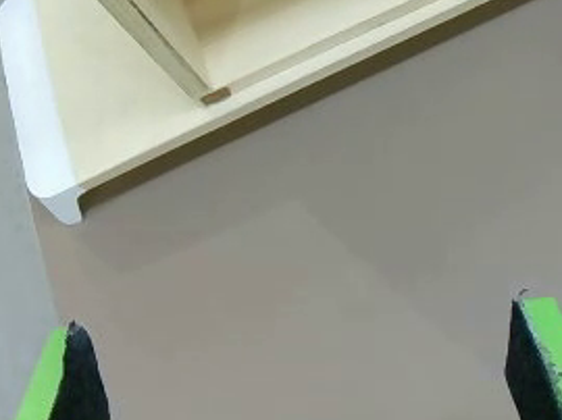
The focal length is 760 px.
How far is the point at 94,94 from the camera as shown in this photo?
0.56m

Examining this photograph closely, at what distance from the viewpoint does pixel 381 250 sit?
529 mm

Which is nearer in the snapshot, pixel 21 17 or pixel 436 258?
pixel 436 258

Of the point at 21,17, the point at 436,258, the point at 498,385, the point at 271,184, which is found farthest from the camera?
the point at 21,17

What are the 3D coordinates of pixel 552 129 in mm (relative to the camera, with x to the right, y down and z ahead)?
(194, -55, 515)

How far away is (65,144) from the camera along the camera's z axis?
559 millimetres

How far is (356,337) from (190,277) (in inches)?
5.24

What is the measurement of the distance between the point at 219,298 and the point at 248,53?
0.18 metres

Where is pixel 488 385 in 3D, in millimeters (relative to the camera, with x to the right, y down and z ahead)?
(136, 121, 487)

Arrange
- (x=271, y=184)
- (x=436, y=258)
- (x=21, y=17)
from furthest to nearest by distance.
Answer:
1. (x=21, y=17)
2. (x=271, y=184)
3. (x=436, y=258)

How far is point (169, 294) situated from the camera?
0.56 metres

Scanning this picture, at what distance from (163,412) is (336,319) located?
0.15 metres

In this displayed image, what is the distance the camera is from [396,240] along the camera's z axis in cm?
52.8

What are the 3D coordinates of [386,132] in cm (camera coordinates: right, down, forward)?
(7.7, -5.7, 54.8)

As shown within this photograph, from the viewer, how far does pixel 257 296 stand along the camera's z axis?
0.55 meters

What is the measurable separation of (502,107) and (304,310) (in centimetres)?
20.5

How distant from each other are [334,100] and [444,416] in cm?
24.6

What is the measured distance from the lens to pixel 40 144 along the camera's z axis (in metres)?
0.56

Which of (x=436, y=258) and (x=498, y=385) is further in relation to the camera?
(x=436, y=258)

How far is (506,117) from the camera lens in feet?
1.73

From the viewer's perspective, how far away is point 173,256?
571mm

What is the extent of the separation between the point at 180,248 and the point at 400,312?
173 millimetres
